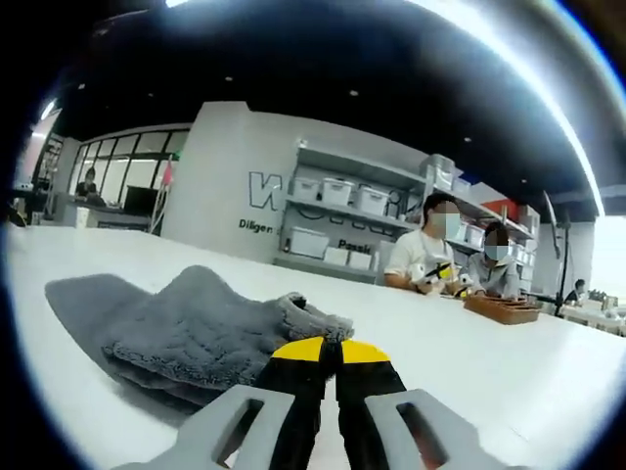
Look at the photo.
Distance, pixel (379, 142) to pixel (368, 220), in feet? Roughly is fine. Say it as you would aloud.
four feet
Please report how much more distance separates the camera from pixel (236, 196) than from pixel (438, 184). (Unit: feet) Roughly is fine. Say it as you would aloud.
one foot
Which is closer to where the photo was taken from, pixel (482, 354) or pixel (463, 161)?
pixel (482, 354)
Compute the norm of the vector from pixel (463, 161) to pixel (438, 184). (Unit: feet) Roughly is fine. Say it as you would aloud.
four feet
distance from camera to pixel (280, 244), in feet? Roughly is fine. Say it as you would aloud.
eight feet
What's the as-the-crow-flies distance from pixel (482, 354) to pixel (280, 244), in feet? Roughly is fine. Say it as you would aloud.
eight feet
